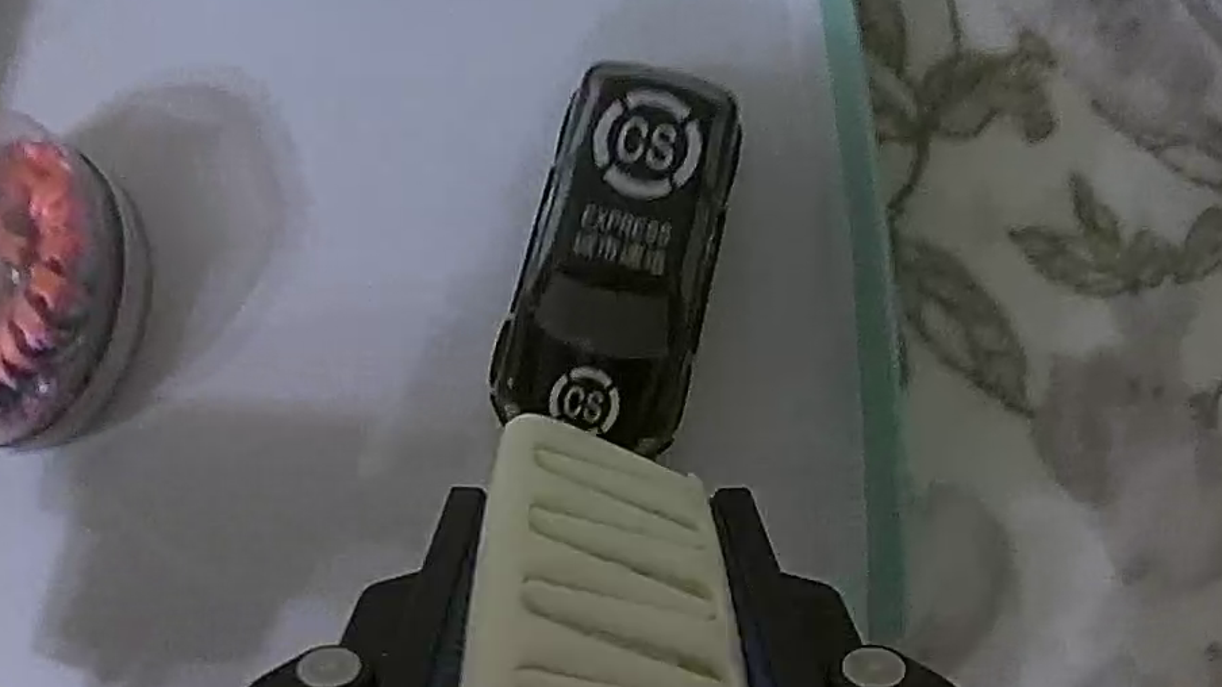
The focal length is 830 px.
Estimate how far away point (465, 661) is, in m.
0.076
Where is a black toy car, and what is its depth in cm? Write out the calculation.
Location: (600, 333)
Edge pixels: (532, 232), (712, 276)
Size in the image = sqrt((712 - 532)^2 + (276 - 232)^2) = 185 px
Physical size: about 3.0 cm
Distance from the camera = focal length * physical size / size in the image = 830 * 3.0 / 185 = 13.5 cm
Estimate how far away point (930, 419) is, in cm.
15.5
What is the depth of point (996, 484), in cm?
15.1
